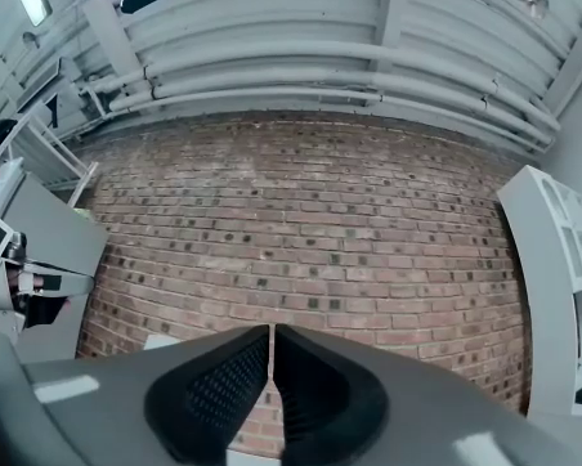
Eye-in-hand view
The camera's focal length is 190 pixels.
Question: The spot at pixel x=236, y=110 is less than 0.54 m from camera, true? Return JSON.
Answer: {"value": false}

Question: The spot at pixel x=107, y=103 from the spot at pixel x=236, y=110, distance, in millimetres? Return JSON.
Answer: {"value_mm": 1126}

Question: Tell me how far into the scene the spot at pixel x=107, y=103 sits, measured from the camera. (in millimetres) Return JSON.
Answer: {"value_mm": 1000}

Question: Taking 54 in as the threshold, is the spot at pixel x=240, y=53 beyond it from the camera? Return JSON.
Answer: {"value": false}

